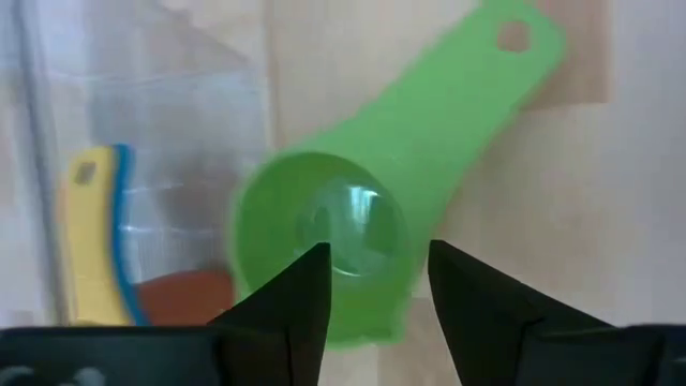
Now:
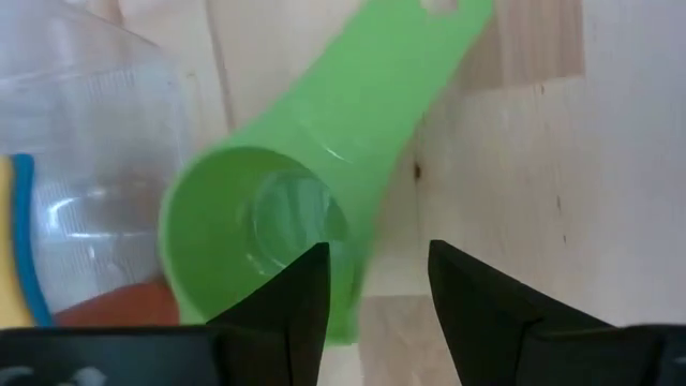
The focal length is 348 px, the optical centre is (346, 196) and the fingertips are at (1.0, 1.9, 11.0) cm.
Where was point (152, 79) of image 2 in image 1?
[236, 88]
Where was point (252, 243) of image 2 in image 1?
[302, 242]
